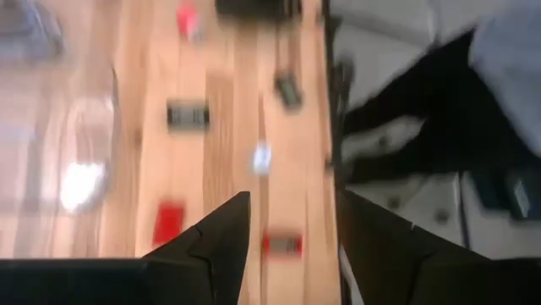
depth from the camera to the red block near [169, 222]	39.1 centimetres.
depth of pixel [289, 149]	48.5 centimetres.
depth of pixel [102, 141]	38.5 centimetres.
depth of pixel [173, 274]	4.1 centimetres.
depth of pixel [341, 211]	10.1 centimetres.
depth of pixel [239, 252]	8.4 centimetres.
